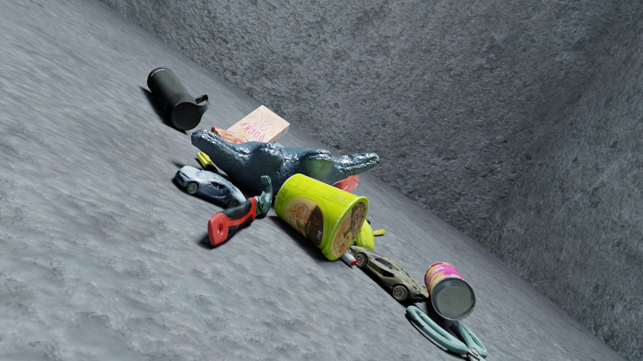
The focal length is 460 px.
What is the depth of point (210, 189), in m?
0.621
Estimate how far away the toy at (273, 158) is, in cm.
80.8
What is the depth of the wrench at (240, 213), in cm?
61.8
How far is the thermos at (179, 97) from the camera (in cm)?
97.3
